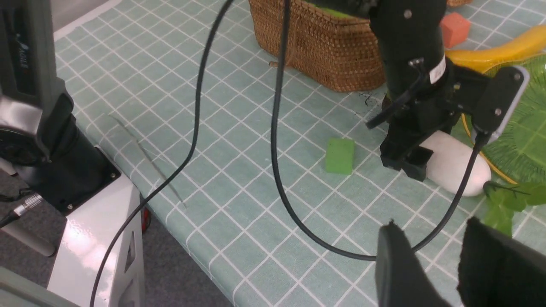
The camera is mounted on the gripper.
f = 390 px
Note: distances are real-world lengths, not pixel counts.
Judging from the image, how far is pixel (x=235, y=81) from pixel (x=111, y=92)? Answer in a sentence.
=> Taking depth into account, pixel (x=235, y=81) and pixel (x=111, y=92) are 0.224 m apart.
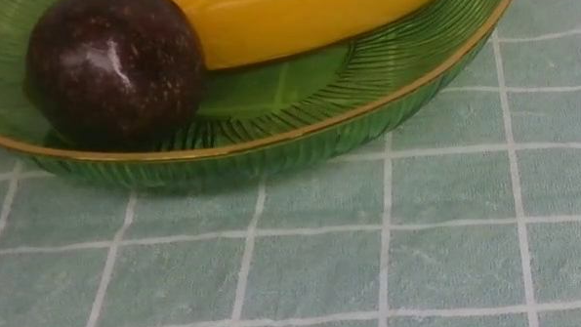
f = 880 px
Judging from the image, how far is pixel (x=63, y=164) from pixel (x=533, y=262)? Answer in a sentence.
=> Taking depth into account, pixel (x=63, y=164) and pixel (x=533, y=262) are 0.163 m apart.
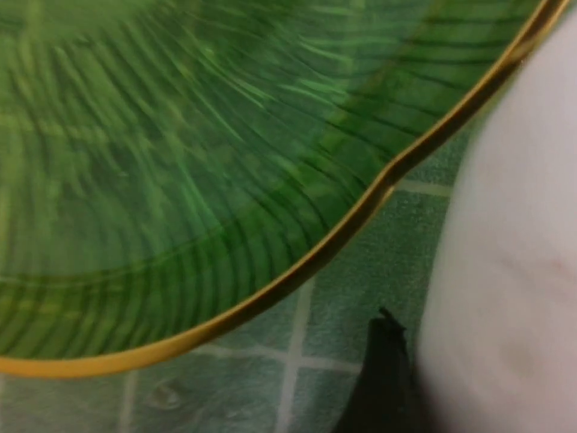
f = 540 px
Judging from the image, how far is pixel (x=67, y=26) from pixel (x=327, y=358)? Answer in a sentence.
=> Taking depth into account, pixel (x=67, y=26) and pixel (x=327, y=358) are 0.108 m apart.
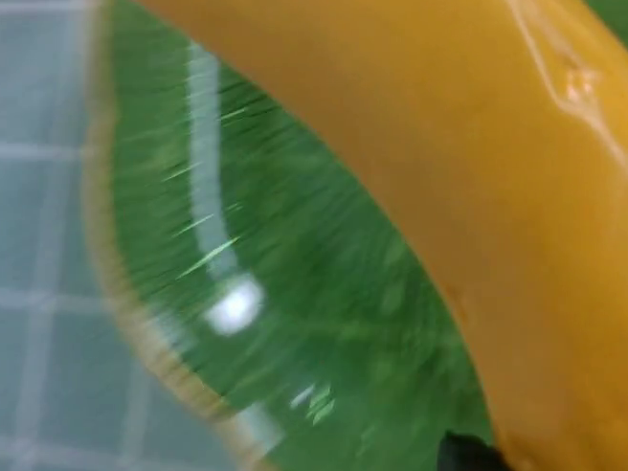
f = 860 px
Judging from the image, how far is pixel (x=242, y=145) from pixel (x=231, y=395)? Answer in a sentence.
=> Taking depth into account, pixel (x=242, y=145) and pixel (x=231, y=395) are 0.077 m apart.
